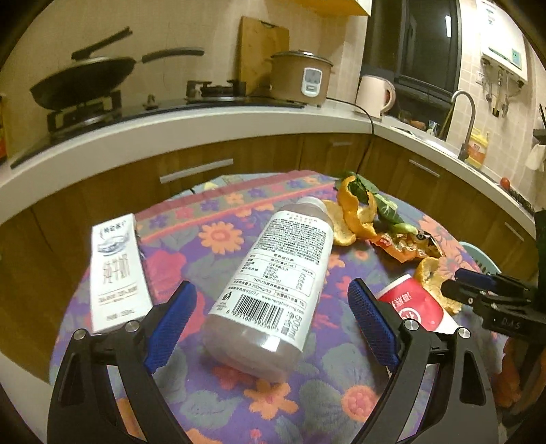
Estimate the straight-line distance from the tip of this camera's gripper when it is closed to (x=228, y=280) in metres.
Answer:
0.08

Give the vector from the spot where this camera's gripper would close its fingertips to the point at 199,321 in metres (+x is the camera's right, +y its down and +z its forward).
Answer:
(-0.062, 0.045, 0.026)

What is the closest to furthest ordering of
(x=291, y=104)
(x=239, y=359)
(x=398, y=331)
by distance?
1. (x=398, y=331)
2. (x=239, y=359)
3. (x=291, y=104)

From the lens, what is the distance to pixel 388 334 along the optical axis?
6.6cm

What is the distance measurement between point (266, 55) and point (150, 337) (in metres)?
1.14

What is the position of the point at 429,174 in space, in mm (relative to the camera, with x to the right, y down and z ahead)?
(618, -207, 643)

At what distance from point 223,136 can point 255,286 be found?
0.973ft

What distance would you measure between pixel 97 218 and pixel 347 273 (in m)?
0.36

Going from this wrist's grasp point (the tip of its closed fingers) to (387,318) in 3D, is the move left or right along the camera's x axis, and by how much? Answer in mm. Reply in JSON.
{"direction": "right", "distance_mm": 48}

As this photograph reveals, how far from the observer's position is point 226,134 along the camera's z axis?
1.102 ft

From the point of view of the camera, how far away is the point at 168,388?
0.347 feet

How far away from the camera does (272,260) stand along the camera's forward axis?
0.455 ft

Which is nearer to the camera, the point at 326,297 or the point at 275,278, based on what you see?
the point at 275,278

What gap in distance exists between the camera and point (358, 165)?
824mm

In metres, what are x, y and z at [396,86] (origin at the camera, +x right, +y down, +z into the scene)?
(0.832, -0.941, 0.996)

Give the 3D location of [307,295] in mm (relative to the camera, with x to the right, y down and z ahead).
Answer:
(21, 42, 122)

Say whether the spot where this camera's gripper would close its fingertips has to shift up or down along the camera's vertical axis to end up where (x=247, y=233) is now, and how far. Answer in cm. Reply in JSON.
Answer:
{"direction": "up", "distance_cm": 2.7}

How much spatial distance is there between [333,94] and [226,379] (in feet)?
4.65

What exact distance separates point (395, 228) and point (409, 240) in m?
0.03

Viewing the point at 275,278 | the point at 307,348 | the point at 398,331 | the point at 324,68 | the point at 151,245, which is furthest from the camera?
the point at 324,68

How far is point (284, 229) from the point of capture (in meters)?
0.17

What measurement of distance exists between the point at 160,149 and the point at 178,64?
0.67 m

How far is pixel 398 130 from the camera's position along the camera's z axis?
70.4cm

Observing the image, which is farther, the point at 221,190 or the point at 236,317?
the point at 221,190

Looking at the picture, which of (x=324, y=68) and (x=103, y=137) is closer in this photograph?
(x=103, y=137)

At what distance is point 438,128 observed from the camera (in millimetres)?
897

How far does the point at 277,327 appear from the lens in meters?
0.10
